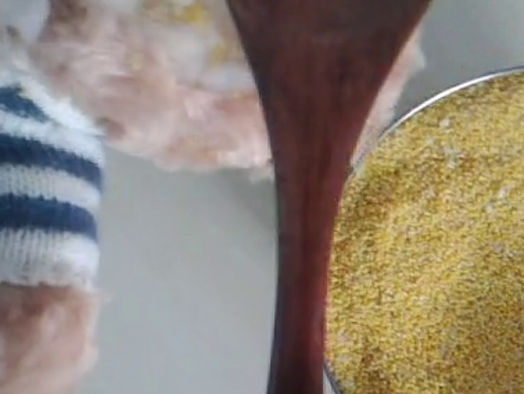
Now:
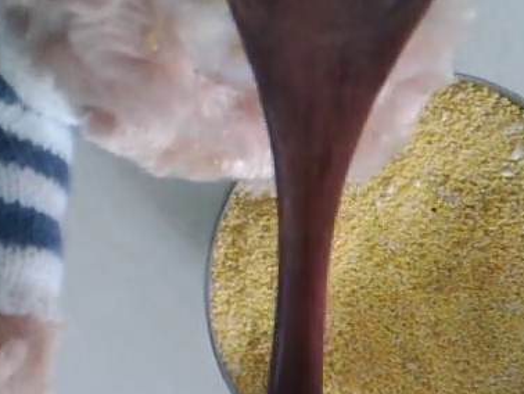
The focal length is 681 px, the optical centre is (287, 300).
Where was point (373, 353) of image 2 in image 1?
[498, 367]
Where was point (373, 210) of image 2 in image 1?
[484, 216]
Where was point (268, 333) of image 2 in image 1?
[380, 349]
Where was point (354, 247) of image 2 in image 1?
[466, 257]
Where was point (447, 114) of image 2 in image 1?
out of view
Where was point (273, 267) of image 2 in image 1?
[381, 282]
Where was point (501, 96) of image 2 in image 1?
out of view
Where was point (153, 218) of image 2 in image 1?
[270, 247]
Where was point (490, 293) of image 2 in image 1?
out of view
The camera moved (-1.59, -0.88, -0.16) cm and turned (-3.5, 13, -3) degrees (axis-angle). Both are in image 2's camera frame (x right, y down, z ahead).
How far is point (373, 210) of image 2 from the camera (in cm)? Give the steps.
In image 1: (484, 216)
Lens distortion: small
Without the rotation = (484, 216) rotated by (3.5, -13, 3) degrees = (330, 184)
Shift in x = 330 - 373 = -43 px
Pixels from centre = 330 - 287 = 43 px
Depth = (focal length × move right - pixels from centre × move ahead) / shift = (681 × (-1.59) - 43 × (-0.16)) / (-43) = (-1082.79 - (-6.88)) / (-43) = -1075.91 / (-43) = 25.0 cm
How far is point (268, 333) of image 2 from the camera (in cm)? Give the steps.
In image 1: (380, 349)
Lens distortion: small
Without the rotation = (380, 349) rotated by (3.5, -13, 3) degrees = (223, 308)
Shift in x = 223 - 268 = -45 px
Pixels from centre = 223 - 287 = -64 px
Depth = (focal length × move right - pixels from centre × move ahead) / shift = (681 × (-1.59) - (-64) × (-0.16)) / (-45) = (-1082.79 - 10.24) / (-45) = -1093.03 / (-45) = 24.3 cm
